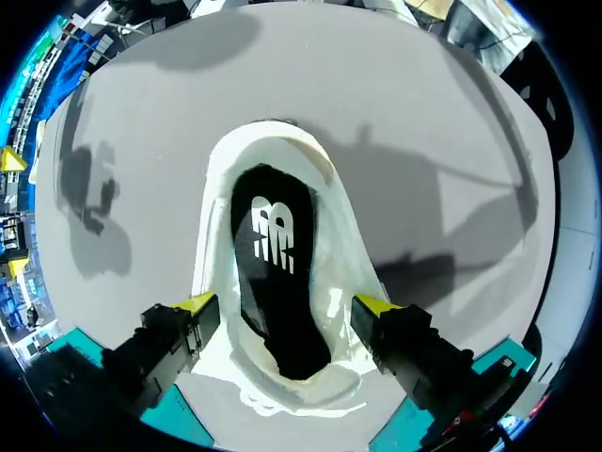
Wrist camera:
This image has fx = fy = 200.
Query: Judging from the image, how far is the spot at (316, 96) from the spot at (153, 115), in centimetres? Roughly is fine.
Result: 19 cm
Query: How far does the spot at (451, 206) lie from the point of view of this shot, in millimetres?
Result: 179 mm
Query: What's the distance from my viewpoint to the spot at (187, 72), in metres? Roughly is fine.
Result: 0.16 m
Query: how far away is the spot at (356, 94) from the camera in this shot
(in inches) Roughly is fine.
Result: 7 in
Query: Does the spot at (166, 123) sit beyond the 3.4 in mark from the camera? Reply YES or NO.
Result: YES
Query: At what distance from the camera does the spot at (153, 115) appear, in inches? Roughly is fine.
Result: 7 in
